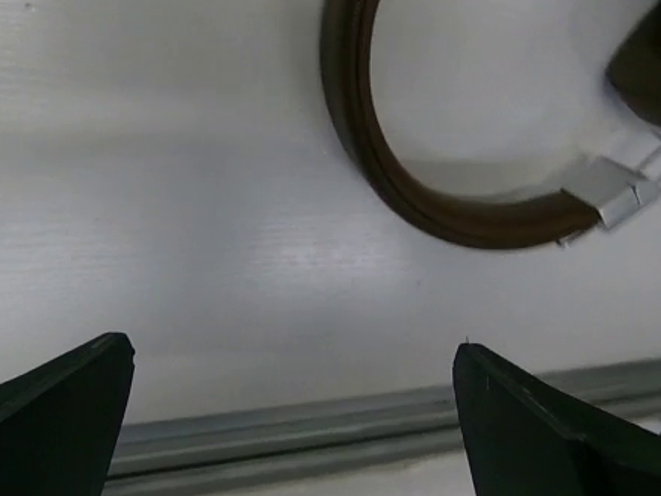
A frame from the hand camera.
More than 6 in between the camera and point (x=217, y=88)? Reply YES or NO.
YES

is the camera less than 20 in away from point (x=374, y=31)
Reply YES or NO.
YES

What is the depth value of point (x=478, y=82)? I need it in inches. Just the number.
9.8

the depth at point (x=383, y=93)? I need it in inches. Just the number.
9.3

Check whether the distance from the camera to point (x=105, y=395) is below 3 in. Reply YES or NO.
NO

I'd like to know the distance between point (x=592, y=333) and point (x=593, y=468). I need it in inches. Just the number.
11.1

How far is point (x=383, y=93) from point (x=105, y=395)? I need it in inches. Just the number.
6.2

